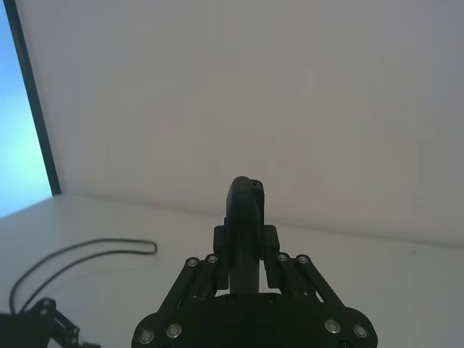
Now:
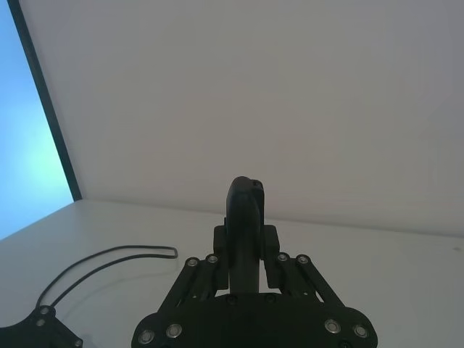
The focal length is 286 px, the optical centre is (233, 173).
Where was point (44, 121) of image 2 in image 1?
[28, 113]
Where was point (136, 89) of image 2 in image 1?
[125, 87]
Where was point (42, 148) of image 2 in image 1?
[23, 139]
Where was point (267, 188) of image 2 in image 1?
hidden
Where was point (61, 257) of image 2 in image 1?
[36, 249]
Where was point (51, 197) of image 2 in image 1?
[28, 190]
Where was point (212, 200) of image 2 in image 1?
[193, 200]
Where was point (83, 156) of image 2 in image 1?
[65, 151]
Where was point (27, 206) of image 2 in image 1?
[1, 199]
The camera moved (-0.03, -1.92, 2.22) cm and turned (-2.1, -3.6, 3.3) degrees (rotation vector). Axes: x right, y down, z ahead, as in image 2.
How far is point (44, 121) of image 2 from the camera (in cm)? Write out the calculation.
Same point in image 1: (28, 113)
Lens distortion: small
Without the rotation = (28, 113) rotated by (2.1, 3.6, -3.3) degrees = (49, 116)
Parallax in x = 49 − 44 = 5 px, too small to triangulate
Depth by eye ≈ 76.9 cm
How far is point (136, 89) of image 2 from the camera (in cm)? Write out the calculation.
Same point in image 1: (125, 87)
Lens distortion: small
Without the rotation = (125, 87) rotated by (2.1, 3.6, -3.3) degrees = (139, 83)
Parallax in y = 83 − 89 = -6 px, too small to triangulate
Depth by eye ≈ 65.9 cm
